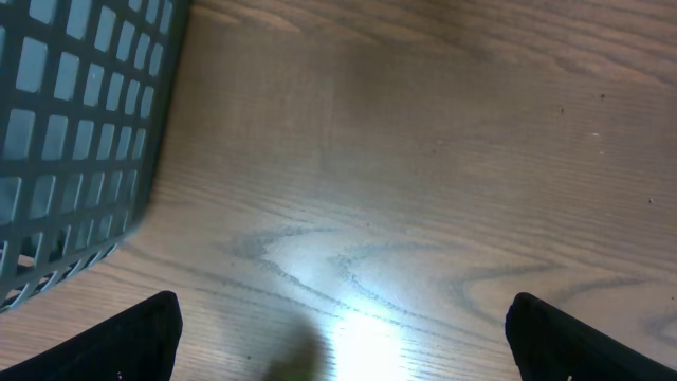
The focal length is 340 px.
Question: For this image, determine the depth of the spot at x=154, y=164.
Answer: Depth: 0.342 meters.

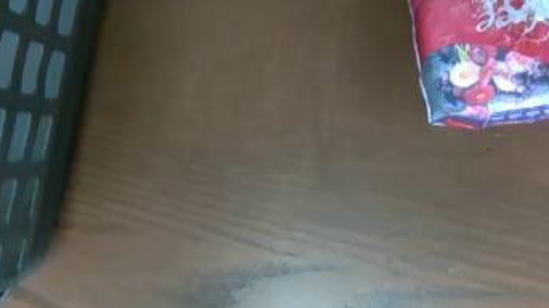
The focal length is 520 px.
Question: For this image, determine the depth of the spot at x=4, y=149.
Answer: Depth: 0.284 meters.

